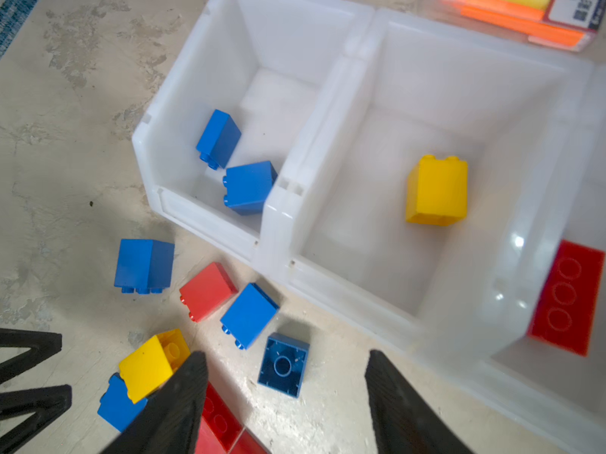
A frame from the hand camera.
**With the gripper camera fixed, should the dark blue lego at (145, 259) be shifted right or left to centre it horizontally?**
right

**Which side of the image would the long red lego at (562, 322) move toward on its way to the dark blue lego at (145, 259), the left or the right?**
left

